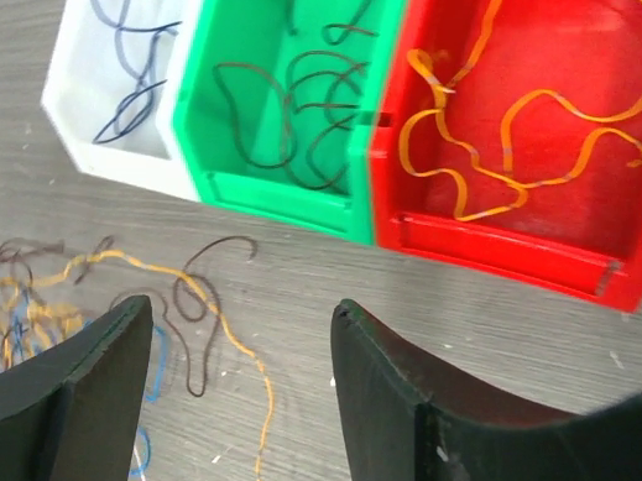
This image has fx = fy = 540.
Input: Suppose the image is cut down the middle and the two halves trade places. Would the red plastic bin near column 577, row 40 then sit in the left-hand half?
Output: Yes
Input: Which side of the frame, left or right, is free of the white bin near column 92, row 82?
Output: Right
